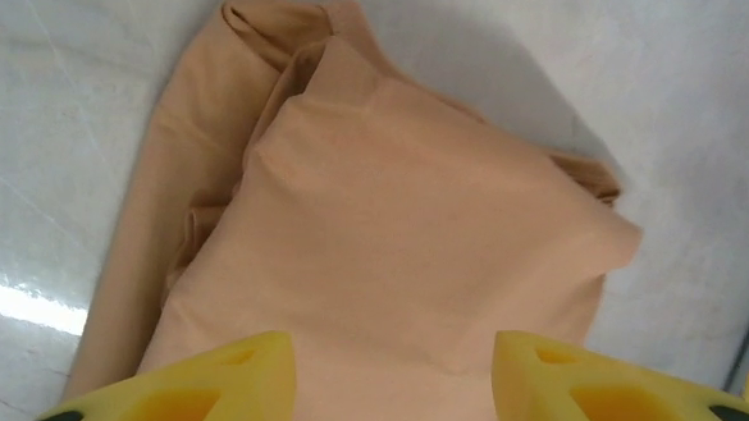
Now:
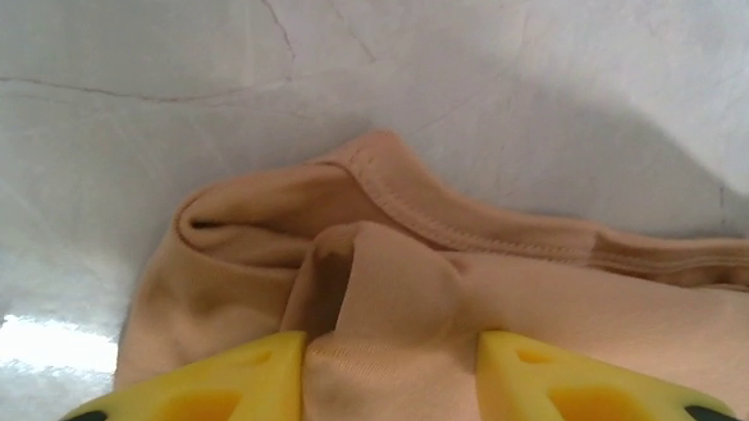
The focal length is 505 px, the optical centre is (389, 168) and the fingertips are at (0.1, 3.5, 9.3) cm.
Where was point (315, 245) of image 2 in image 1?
[296, 55]
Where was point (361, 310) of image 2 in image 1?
[325, 81]
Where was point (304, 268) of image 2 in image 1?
[286, 70]
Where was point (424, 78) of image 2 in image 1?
out of view
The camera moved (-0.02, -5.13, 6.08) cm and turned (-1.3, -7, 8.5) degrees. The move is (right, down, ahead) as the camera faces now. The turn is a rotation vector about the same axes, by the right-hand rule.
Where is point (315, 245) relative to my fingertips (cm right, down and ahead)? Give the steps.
In image 1: (296, 55)
Lens distortion: small
Corrected for the turn = (296, 55) rotated by (1.3, 7, -8.5) degrees = (342, 55)
Shift in y = 55 - 245 = -190 px
Pixels from centre = 55 - 168 = -113 px
Depth = (focal length × move down - pixels from centre × move ahead) / shift = (505 × (-5.13) - (-113) × 6.08) / (-190) = (-2590.65 - (-687.04)) / (-190) = -1903.61 / (-190) = 10.0 cm
Right of the camera = (x - centre x) × depth / focal length = (315 - 389) × 10.0 / 505 = -1.5 cm
Down from the camera = (y - centre y) × depth / focal length = (245 - 168) × 10.0 / 505 = 1.5 cm
From the fingertips = (right, down, depth) - fingertips = (-1.5, 1.5, 10.0) - (0.1, 3.5, 9.3) = (-1.6, -2.0, 0.7) cm
Between the fingers? no
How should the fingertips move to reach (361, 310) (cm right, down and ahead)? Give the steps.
In image 1: (325, 81)
Lens distortion: small
Corrected for the turn = (325, 81) rotated by (1.3, 7, -8.5) degrees = (374, 76)
Shift in y = 76 - 310 = -234 px
Pixels from centre = 76 - 168 = -92 px
Depth = (focal length × move down - pixels from centre × move ahead) / shift = (505 × (-5.13) - (-92) × 6.08) / (-234) = (-2590.65 - (-559.36)) / (-234) = -2031.29 / (-234) = 8.7 cm
Right of the camera = (x - centre x) × depth / focal length = (361 - 389) × 8.7 / 505 = -0.5 cm
Down from the camera = (y - centre y) × depth / focal length = (310 - 168) × 8.7 / 505 = 2.4 cm
From the fingertips = (right, down, depth) - fingertips = (-0.5, 2.4, 8.7) - (0.1, 3.5, 9.3) = (-0.6, -1.1, -0.6) cm
Between the fingers? maybe
